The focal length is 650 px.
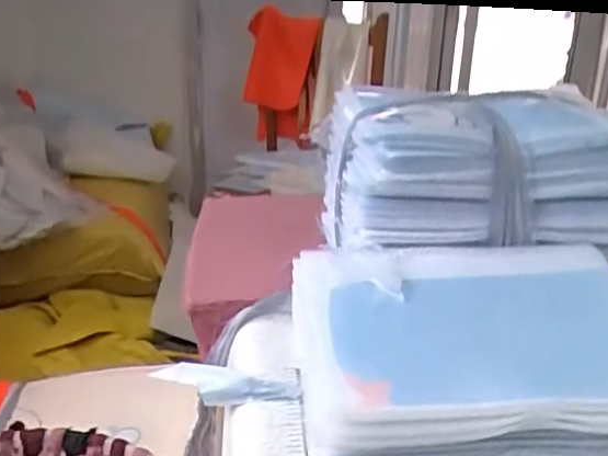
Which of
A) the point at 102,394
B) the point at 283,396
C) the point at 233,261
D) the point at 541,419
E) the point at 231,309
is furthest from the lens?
the point at 102,394

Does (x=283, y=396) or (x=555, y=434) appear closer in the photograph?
(x=555, y=434)

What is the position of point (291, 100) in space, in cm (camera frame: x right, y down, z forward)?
(-3.8, -40.0, 203.6)

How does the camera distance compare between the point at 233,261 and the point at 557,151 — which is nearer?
the point at 557,151

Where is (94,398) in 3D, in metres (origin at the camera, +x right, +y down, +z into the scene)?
(-0.394, 0.321, 1.223)

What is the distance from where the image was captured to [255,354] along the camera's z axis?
50.8 centimetres

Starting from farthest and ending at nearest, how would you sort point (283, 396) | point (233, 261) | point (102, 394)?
point (102, 394)
point (233, 261)
point (283, 396)

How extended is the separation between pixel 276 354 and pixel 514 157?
23.7 centimetres

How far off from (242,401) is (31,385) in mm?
941

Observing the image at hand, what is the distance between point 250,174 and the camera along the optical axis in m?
2.021

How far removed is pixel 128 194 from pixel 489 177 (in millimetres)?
1587

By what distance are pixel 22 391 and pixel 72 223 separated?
1.561ft

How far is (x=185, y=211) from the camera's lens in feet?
7.068

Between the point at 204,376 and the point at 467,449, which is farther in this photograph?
the point at 204,376

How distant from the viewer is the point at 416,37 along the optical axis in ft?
5.516

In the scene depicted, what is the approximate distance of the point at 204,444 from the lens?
1.757 ft

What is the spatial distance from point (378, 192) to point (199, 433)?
24.6 centimetres

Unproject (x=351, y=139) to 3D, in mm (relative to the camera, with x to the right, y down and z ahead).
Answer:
(39, -73, 537)

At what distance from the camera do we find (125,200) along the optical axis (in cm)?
193.1

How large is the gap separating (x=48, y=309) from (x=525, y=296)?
51.09 inches

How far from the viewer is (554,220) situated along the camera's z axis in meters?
0.521

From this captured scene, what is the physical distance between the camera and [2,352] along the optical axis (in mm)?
1476

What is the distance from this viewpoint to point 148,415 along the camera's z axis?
122.0 cm
